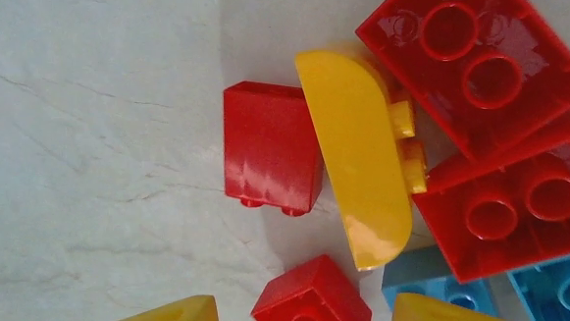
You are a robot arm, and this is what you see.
A vertical line sweeps across the photo from right to left. Which does it reach last, the long blue lego at 421,271 or the small red lego at 273,157?
Options: the small red lego | the long blue lego
the small red lego

Before grasping, the arm should get the long blue lego at 421,271 into the image centre. Should the camera yaw right or left?
Options: right | left
right

